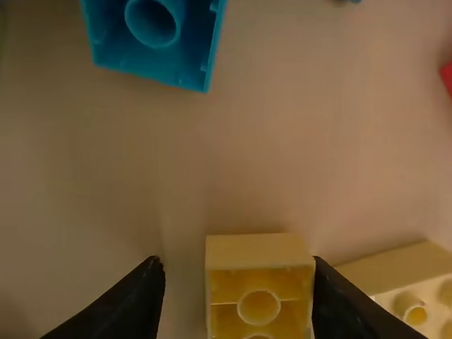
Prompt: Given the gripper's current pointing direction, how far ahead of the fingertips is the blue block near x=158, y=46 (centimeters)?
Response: 0.5

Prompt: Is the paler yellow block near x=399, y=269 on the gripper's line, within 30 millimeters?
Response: no

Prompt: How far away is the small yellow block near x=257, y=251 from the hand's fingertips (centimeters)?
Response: 1.3

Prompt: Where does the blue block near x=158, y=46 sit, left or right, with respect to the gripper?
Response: left

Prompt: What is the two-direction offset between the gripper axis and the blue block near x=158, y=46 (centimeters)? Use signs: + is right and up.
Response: [-1.9, 7.1]

